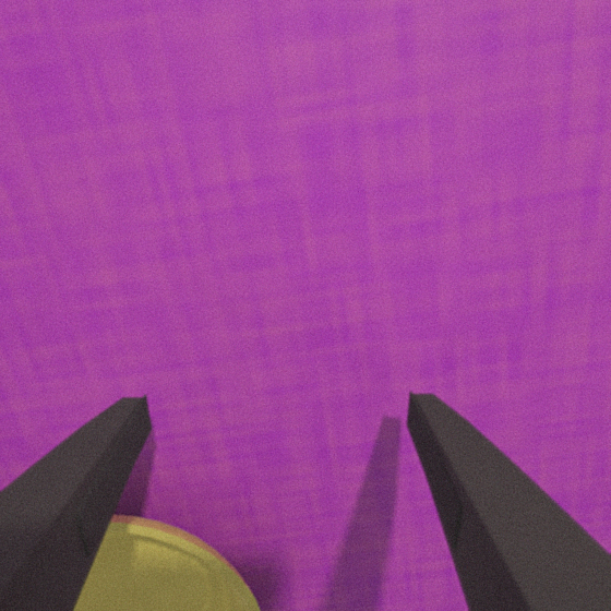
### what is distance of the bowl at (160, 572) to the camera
The estimated depth of the bowl at (160, 572) from the camera is 13.7 cm.

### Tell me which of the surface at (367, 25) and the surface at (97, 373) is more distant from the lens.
For the surface at (367, 25) versus the surface at (97, 373), the deeper object is the surface at (97, 373).

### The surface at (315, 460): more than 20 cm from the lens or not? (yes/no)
no

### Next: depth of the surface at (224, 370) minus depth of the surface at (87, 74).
The extra depth of the surface at (224, 370) over the surface at (87, 74) is 2.4 cm.

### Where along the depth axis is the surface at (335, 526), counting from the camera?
The camera is separated from the surface at (335, 526) by 13.7 cm.

